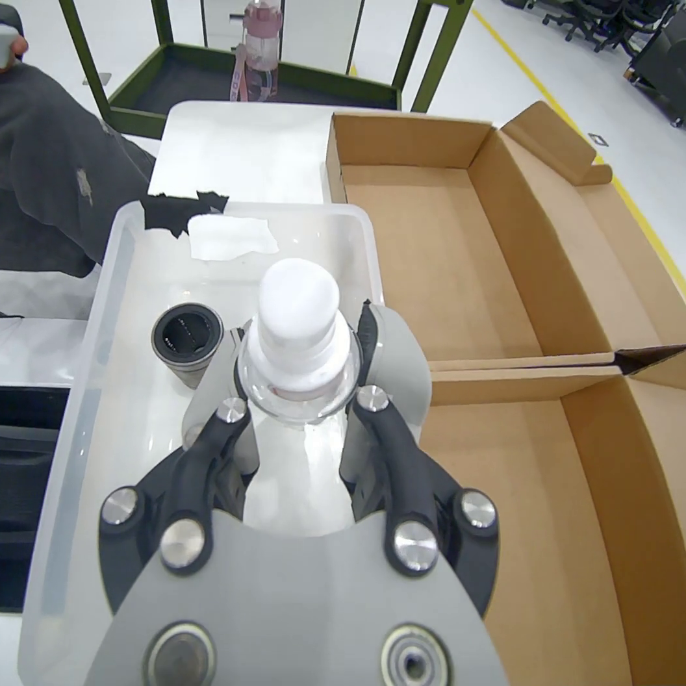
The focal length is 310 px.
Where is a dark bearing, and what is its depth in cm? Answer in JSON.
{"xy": [187, 334], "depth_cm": 26.1}
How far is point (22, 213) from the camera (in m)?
0.454
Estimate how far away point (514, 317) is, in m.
0.331
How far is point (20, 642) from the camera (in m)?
0.121
